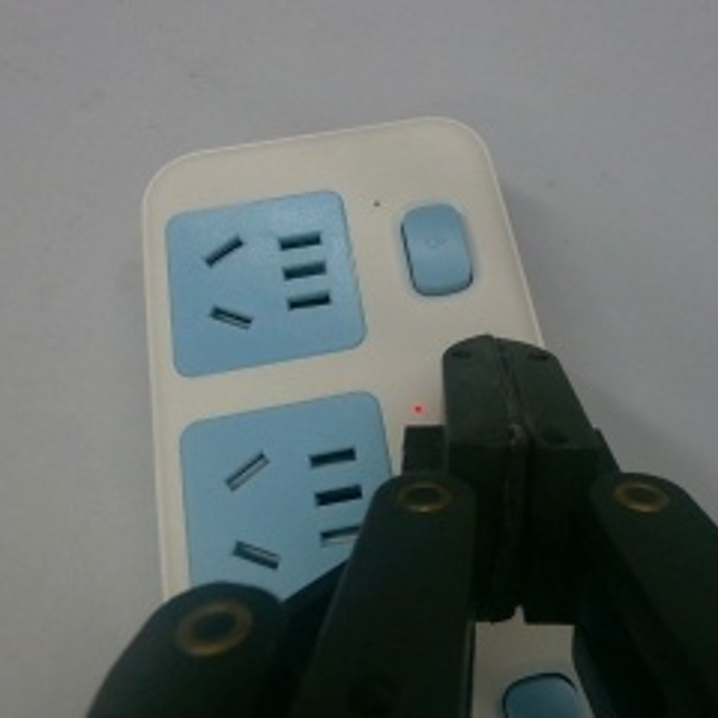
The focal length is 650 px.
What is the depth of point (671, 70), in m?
0.180
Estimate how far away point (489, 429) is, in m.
0.079
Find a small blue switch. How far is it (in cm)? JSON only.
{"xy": [441, 246], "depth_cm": 12.3}
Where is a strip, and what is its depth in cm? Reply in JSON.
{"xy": [315, 342], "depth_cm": 11.7}
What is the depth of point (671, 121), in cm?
17.3
